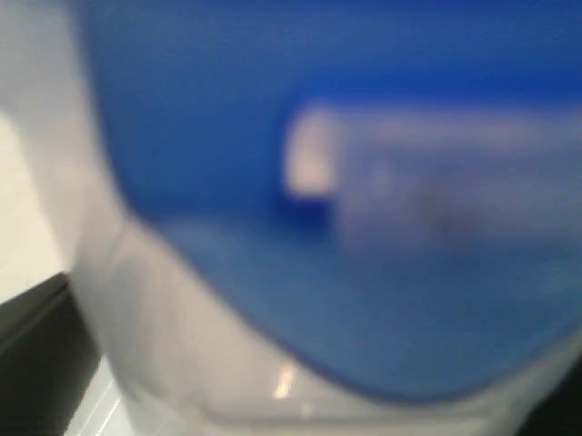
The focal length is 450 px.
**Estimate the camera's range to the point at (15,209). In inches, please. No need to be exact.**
11 inches

